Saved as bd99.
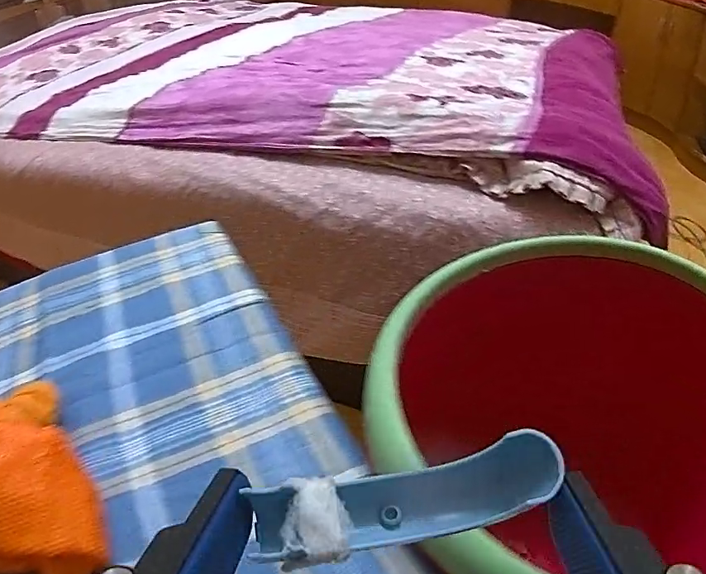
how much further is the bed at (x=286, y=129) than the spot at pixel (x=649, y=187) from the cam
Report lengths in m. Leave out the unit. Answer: 0.182
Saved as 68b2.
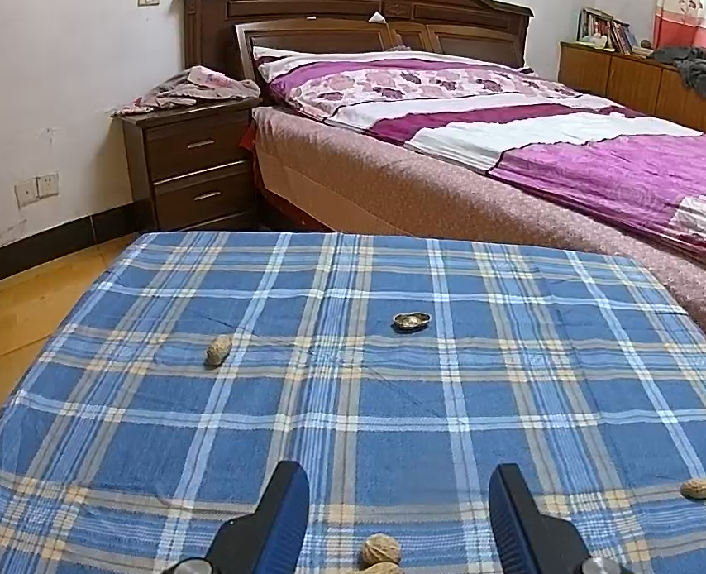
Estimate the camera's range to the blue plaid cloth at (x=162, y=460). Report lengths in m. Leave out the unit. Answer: 0.267
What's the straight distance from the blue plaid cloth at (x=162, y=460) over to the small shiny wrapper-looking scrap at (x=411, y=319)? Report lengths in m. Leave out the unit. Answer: 0.213
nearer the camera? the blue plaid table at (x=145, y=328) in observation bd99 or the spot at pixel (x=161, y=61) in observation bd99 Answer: blue plaid table at (x=145, y=328) in observation bd99
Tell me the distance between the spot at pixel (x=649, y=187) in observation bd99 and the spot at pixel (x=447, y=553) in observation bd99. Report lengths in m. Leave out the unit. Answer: 0.566
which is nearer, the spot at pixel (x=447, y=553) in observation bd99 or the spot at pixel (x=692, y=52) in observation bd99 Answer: spot at pixel (x=447, y=553) in observation bd99
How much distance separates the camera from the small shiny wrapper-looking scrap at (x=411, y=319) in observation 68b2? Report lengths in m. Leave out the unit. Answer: 0.391
